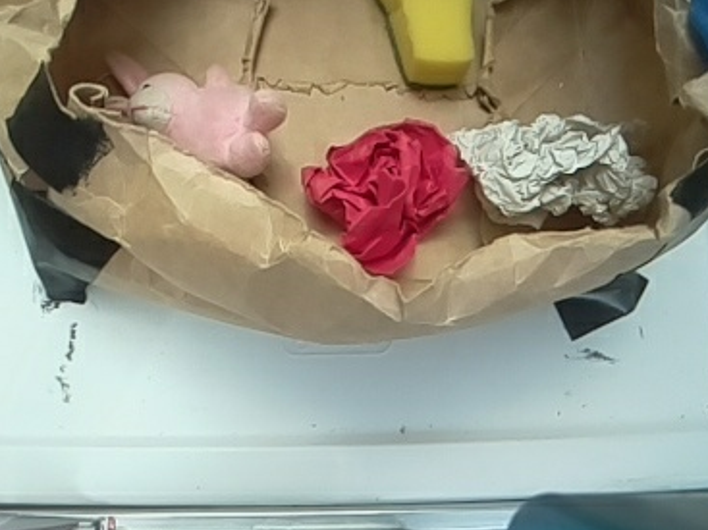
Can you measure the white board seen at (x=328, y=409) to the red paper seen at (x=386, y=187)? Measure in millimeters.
99mm
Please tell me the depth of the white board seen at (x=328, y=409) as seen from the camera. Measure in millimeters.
279mm
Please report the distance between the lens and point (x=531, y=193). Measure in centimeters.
26.2cm
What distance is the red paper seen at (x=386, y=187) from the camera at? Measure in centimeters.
25.0cm
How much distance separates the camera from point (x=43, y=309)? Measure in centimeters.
27.0cm
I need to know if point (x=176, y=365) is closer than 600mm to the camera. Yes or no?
Yes
